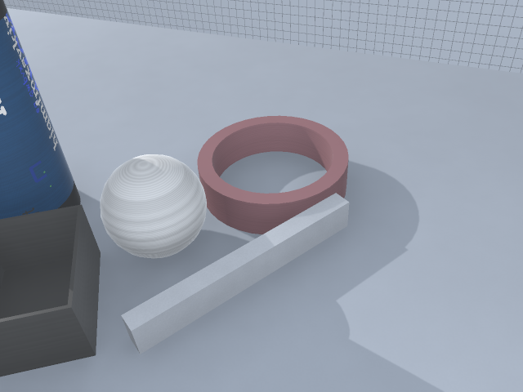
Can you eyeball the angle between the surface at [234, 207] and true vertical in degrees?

0

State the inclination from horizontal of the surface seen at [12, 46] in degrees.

90

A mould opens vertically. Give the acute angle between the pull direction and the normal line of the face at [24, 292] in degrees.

0

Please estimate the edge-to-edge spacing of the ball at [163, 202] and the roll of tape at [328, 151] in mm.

7

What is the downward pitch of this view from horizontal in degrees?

40

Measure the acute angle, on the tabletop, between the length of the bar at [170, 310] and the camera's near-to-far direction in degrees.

56

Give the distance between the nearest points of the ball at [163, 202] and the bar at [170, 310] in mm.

20

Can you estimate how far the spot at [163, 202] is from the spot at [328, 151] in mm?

123

